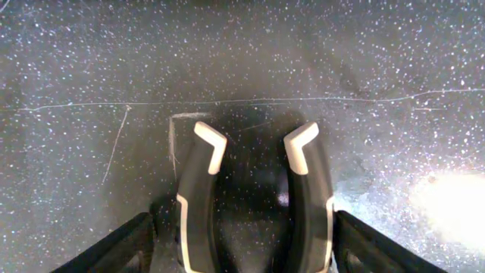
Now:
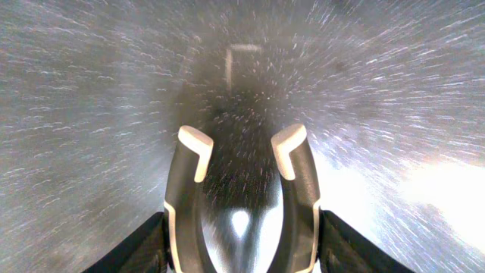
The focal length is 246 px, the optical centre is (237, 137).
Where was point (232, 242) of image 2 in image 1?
out of view
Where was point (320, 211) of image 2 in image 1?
on the gripper
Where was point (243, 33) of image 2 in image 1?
[189, 93]
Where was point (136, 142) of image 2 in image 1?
[63, 239]
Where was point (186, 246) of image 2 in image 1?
moved
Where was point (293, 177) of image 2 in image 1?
moved
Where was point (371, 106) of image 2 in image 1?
[360, 170]
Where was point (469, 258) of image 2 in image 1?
out of view
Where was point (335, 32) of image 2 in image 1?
[305, 82]
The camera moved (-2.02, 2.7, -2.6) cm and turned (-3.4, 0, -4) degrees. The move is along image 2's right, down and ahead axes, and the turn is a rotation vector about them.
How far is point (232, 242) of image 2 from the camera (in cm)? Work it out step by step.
Match in image 1: out of view, so can't triangulate
Depth by eye ≈ 13.0 cm
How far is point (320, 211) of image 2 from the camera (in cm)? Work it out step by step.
Match in image 1: it moves with the camera, so can't triangulate
Depth by eye ≈ 9.1 cm
